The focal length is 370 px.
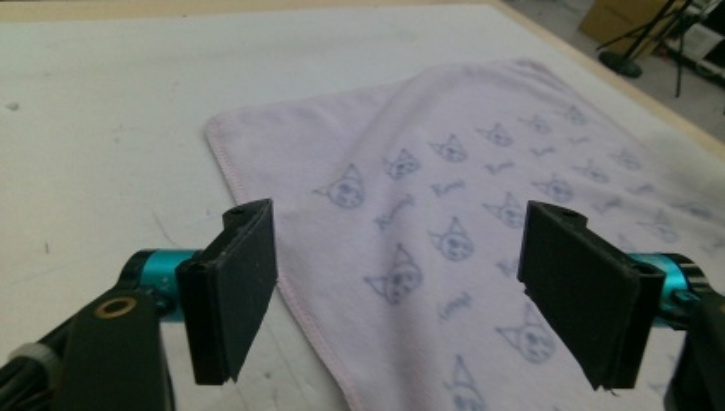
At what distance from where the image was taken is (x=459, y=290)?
0.631 ft

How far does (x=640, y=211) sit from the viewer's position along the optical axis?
0.28 m

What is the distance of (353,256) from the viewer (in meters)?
0.19

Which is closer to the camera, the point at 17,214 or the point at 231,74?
the point at 17,214

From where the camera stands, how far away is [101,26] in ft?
0.88

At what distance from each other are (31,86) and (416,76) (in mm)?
269

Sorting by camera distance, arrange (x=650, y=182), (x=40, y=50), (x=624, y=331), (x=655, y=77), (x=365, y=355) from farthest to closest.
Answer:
(x=655, y=77) → (x=650, y=182) → (x=40, y=50) → (x=365, y=355) → (x=624, y=331)

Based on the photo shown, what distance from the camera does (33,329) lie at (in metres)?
0.14

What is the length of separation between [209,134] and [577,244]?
0.20 meters

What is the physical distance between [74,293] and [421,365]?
0.15 m

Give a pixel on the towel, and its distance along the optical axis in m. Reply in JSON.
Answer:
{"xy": [462, 172], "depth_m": 0.256}

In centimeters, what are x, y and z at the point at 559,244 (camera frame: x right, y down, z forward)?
(4.6, 0.9, 8.7)

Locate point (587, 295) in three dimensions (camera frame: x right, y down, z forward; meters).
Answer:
(0.047, 0.019, 0.077)

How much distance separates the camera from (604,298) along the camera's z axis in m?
0.07

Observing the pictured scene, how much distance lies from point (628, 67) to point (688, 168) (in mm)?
2476

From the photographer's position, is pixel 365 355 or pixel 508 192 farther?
pixel 508 192

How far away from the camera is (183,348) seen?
0.14 m

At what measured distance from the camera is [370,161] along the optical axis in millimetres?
241
